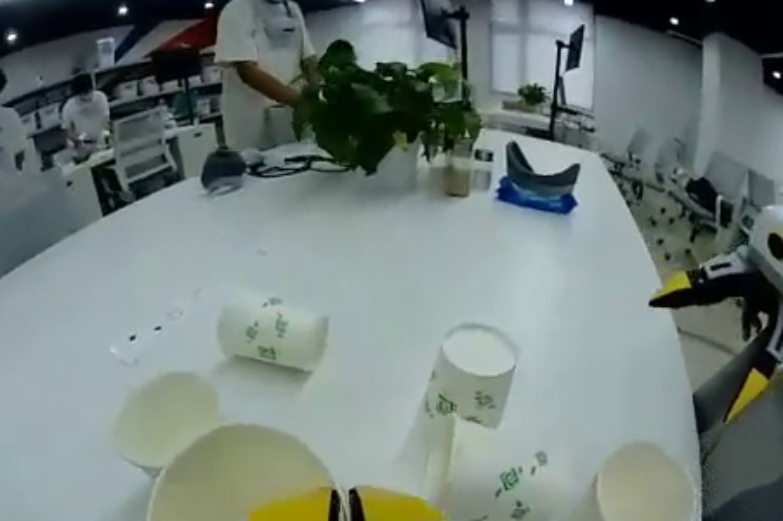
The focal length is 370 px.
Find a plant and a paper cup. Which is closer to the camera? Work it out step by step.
Plant: at (360, 112), depth ≈ 60.4 cm
Paper cup: at (259, 329), depth ≈ 31.5 cm
Comparison: 31.5 < 60.4
Closer to the camera: paper cup
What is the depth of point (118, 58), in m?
3.628
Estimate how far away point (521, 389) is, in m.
0.307
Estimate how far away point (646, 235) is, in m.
2.453
